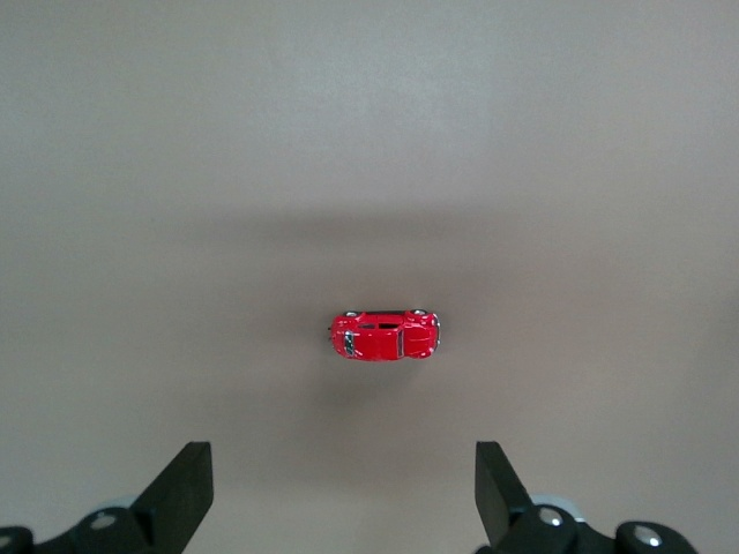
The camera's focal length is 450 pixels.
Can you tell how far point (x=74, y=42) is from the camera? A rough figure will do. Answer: Around 38 centimeters.
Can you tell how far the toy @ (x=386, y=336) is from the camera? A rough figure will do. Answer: Around 41 centimeters.
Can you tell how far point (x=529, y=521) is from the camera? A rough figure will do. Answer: Around 10 centimeters.
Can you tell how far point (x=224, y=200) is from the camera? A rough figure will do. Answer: Around 42 centimeters.
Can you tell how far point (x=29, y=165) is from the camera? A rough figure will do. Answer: Around 41 centimeters.
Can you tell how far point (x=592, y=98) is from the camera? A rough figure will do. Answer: Around 40 centimeters.
